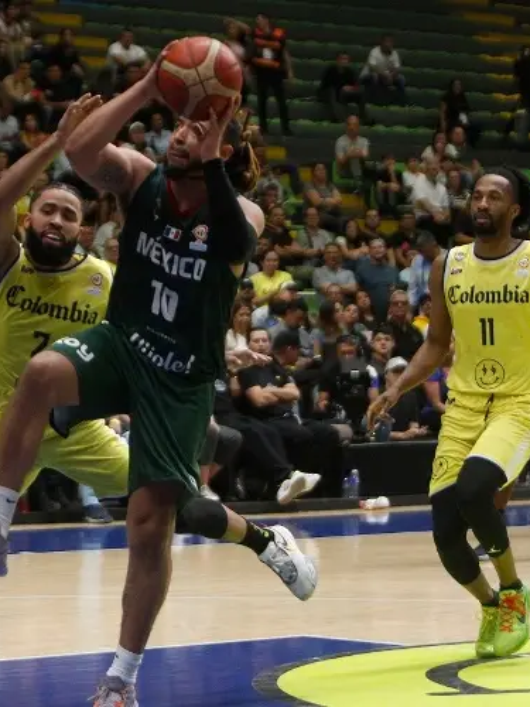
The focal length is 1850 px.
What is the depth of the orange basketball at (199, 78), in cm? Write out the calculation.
Edge pixels: (156, 78), (243, 78)
Physical span ≈ 27.2 cm
Span in pixels = 243 - 156 = 87 px
Depth = focal length · physical span / span in pixels = 1850 · 27.2 / 87 = 578.4 cm
